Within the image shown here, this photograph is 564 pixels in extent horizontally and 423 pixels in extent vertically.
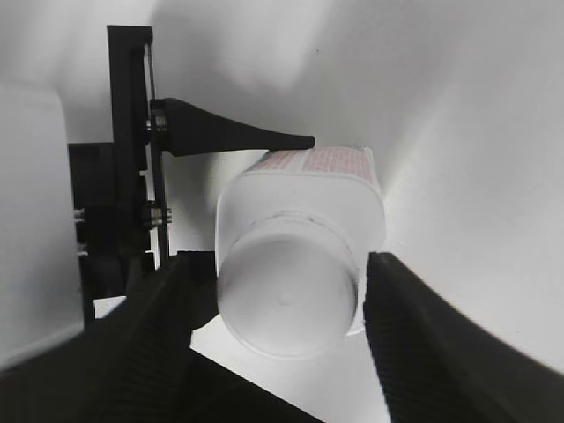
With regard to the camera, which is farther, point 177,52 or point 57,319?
point 177,52

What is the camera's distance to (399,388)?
0.310 feet

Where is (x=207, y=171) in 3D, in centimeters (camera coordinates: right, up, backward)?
(-4.4, 1.4, -24.6)

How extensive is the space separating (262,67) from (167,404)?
0.17 m

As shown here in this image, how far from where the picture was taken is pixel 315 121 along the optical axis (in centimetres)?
22.6

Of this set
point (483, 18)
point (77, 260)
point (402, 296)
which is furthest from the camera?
point (483, 18)

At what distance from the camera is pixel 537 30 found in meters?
0.20

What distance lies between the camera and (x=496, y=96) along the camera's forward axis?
0.679 feet

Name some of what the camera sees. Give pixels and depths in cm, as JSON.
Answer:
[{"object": "cap", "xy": [285, 300], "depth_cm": 11.8}]

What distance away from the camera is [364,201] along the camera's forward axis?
14.0cm

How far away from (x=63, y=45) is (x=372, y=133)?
0.17 metres

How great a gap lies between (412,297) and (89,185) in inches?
5.10

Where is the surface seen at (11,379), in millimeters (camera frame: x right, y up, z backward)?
(-41, -28, -66)

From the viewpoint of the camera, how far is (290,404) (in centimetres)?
28.0

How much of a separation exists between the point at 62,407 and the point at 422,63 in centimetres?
20.1

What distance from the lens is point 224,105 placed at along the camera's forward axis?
23.3 cm

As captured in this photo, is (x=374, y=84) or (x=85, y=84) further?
(x=85, y=84)

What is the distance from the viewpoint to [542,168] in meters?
0.21
